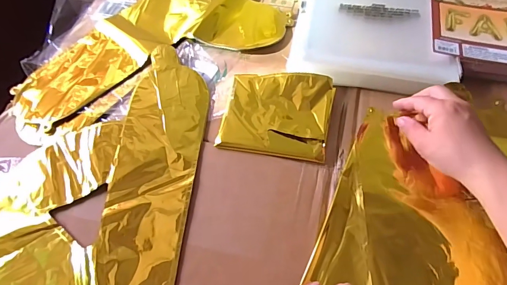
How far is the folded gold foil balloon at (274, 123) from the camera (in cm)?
45.8
